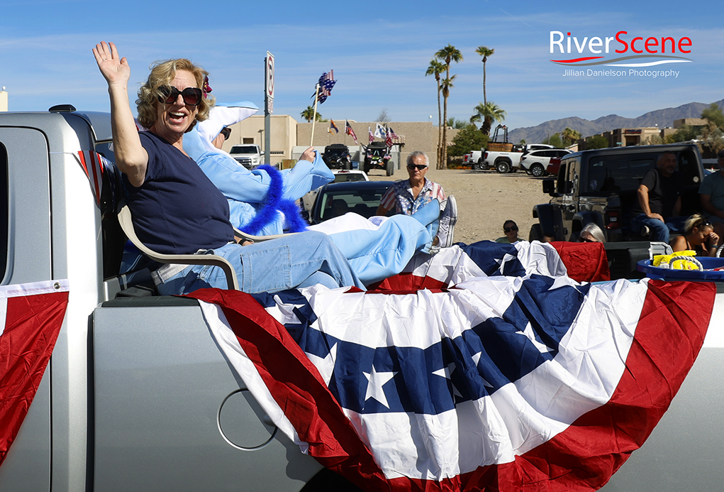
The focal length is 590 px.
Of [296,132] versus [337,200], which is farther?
[296,132]

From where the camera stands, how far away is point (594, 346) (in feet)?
5.95

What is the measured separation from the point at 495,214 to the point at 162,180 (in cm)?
1786

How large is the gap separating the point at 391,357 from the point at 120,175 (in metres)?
1.28

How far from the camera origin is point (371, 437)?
5.66ft

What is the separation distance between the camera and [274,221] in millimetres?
3307

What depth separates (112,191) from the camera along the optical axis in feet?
7.16

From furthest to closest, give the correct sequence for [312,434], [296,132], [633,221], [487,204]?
[296,132]
[487,204]
[633,221]
[312,434]

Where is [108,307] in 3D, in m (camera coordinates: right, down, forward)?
(-0.78, 0.19, 1.83)

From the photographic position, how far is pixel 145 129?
2510 millimetres

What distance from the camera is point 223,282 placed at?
2291 mm

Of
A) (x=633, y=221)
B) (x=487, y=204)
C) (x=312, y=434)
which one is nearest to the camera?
(x=312, y=434)

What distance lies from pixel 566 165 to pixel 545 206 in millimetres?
738

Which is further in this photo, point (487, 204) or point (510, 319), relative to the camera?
point (487, 204)

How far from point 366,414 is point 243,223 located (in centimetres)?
176

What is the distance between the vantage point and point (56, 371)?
178cm

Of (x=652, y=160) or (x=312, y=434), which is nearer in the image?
(x=312, y=434)

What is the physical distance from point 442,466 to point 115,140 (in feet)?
4.84

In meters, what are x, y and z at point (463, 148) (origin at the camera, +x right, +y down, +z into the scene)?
(8.71, -8.40, 51.03)

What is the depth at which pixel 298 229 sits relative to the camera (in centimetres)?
350

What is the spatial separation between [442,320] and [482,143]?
51.6 meters

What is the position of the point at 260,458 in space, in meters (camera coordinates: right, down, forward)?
(-0.30, 0.62, 1.74)

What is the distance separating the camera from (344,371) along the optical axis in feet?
5.86
